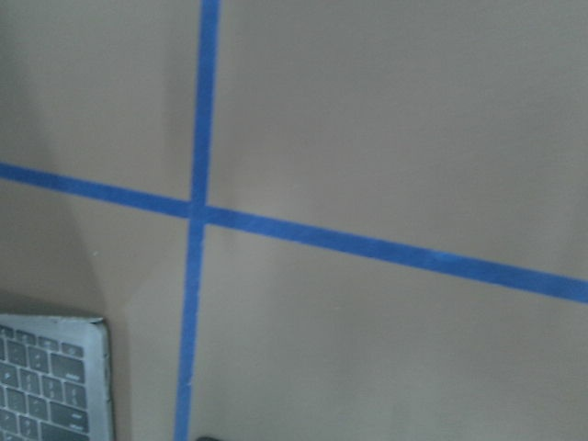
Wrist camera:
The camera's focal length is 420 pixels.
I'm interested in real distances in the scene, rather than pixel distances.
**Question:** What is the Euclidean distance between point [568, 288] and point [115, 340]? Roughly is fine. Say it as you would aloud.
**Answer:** Twenty-five centimetres.

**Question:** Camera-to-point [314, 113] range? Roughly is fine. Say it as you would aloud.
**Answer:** Nineteen centimetres.

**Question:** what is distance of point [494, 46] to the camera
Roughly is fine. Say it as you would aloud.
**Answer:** Seventeen centimetres.

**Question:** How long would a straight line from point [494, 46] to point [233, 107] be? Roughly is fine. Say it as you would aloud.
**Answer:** Twelve centimetres.

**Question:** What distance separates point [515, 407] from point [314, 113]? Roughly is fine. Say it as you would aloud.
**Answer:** Seventeen centimetres.

